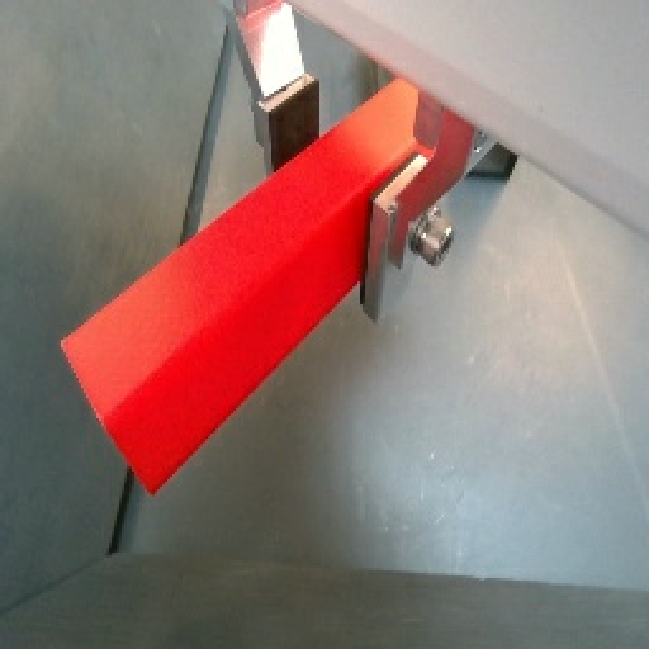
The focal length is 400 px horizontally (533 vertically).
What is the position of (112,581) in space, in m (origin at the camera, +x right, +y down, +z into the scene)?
(-0.078, 0.073, 0.149)

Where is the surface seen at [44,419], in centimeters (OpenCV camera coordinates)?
(-10.9, 2.9, 15.6)

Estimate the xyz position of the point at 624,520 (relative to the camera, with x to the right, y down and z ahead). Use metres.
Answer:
(0.148, 0.071, 0.189)

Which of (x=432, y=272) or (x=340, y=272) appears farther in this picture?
(x=432, y=272)

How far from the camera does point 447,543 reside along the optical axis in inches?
7.08

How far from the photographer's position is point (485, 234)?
0.875ft

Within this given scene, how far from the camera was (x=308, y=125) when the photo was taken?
16.2 cm

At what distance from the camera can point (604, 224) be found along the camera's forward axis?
0.278 meters

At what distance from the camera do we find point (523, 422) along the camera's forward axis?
0.684ft

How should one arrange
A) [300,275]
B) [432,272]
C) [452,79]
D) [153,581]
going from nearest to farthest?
[452,79], [300,275], [153,581], [432,272]

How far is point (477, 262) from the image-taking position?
0.839 ft

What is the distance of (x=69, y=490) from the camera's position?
0.515 feet

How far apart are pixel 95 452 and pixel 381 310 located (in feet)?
0.423

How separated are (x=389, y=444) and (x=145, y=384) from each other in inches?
5.18

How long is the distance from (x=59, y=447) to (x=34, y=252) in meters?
0.065

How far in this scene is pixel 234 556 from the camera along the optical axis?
17.3 cm

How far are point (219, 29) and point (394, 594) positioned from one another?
343mm

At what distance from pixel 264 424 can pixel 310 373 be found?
0.032 m

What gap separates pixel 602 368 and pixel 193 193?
265mm

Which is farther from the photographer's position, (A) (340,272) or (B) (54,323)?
(B) (54,323)

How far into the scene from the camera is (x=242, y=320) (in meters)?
0.114

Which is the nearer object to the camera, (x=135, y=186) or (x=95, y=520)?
(x=95, y=520)

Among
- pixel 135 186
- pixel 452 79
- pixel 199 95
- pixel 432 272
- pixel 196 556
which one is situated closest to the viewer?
pixel 452 79
